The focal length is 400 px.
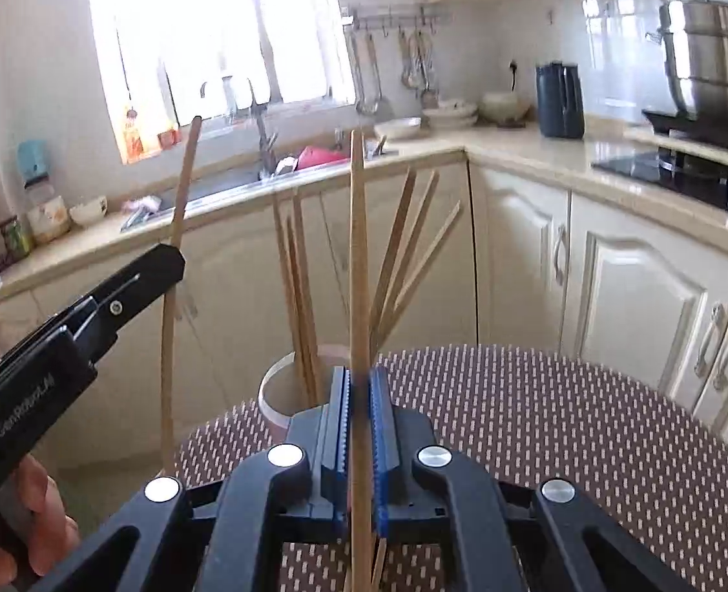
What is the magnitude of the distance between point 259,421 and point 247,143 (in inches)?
48.29

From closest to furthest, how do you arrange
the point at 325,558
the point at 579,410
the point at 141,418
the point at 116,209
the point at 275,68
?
the point at 325,558 → the point at 579,410 → the point at 141,418 → the point at 116,209 → the point at 275,68

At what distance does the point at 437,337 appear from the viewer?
1.30 metres

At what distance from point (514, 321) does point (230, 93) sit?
4.292ft

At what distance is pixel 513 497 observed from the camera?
0.07m

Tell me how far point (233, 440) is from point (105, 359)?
0.84 meters

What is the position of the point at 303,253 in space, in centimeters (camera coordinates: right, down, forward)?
(-4.7, -3.3, 30.9)

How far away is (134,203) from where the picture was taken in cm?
117.3

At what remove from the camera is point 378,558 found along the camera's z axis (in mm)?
244

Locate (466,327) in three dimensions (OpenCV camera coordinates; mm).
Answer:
(348, 109, 1327)

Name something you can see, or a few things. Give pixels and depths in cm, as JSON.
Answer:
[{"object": "dotted table", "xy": [584, 450], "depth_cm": 29.0}]

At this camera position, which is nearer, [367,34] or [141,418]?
[141,418]

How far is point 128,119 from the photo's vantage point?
120.3 centimetres

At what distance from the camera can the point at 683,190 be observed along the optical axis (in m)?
0.53

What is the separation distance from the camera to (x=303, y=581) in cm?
23.9

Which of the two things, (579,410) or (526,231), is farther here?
(526,231)

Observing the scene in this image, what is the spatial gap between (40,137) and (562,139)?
5.919ft

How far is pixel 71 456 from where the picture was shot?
1057mm
